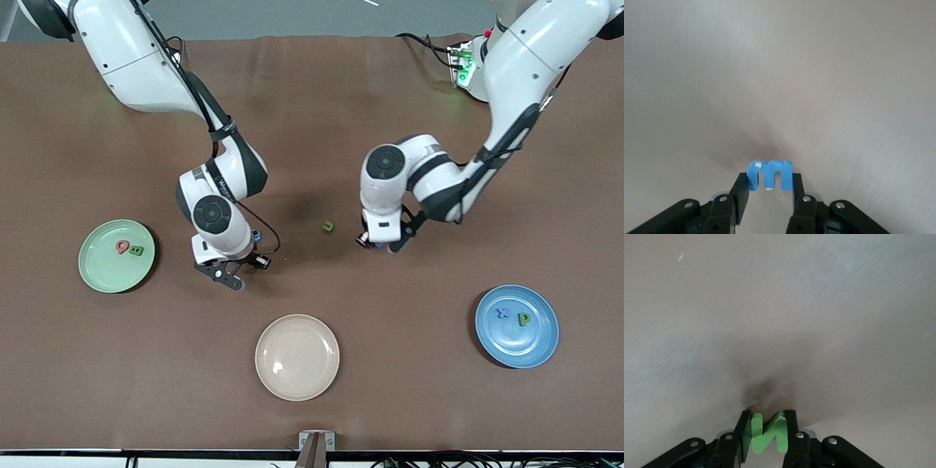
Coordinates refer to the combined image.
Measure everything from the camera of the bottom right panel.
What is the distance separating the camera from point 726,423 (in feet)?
0.534

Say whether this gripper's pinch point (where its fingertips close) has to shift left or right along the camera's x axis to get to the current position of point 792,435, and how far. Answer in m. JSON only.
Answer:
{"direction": "right", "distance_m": 0.018}

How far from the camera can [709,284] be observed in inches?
5.60

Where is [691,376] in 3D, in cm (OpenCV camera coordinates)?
(-7.4, 2.1, 15.5)

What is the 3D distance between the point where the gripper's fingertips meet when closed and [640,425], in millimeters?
113

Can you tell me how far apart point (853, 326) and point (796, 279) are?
0.056 metres

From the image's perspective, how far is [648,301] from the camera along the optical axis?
14.5cm

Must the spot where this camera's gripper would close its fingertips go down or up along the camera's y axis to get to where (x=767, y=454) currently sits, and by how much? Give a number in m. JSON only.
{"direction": "down", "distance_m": 0.032}

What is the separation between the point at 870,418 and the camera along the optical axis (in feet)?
0.526

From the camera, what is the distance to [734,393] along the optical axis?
0.517ft

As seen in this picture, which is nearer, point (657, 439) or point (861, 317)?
point (861, 317)

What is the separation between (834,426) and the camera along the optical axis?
0.162 m

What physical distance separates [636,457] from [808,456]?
170 mm

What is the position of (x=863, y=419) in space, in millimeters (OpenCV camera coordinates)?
(71, 59, 161)

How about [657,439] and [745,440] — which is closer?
[745,440]

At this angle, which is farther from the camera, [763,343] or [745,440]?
[763,343]

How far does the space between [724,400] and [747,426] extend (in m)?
0.032

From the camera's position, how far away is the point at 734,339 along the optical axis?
15.0 cm

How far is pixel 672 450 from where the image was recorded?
0.103 meters

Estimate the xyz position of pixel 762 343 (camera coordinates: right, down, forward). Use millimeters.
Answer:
(-15, -7, 150)

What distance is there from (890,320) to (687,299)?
15.8 cm

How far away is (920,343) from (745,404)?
5.92 inches

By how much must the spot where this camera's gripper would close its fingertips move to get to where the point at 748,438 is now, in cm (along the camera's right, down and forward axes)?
(-1.4, 0.6, -2.1)

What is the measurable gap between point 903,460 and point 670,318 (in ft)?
0.763

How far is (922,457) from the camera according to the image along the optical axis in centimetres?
16.7
